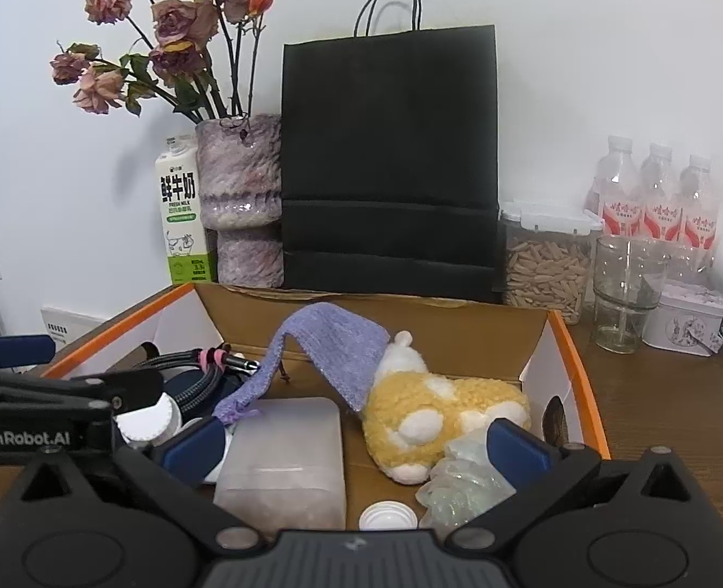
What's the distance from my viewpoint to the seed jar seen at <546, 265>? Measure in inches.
16.0 in
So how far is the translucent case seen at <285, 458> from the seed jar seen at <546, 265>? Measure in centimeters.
34.3 cm
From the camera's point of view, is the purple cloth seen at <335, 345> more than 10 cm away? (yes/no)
yes
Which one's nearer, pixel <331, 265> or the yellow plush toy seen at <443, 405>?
the yellow plush toy seen at <443, 405>
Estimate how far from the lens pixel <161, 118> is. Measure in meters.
0.623 m
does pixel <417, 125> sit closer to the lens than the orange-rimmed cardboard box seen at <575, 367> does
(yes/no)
no
